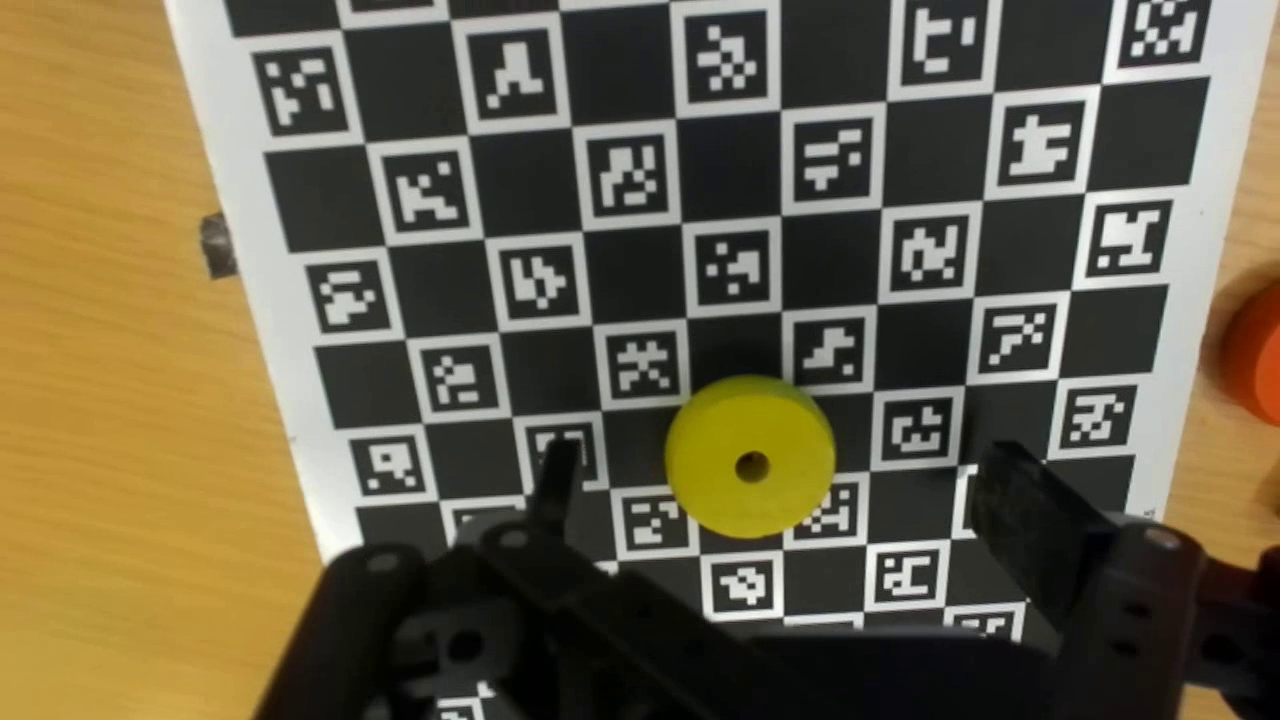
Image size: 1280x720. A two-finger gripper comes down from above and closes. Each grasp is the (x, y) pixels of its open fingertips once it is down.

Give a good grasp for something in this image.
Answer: [[621, 480], [878, 413]]

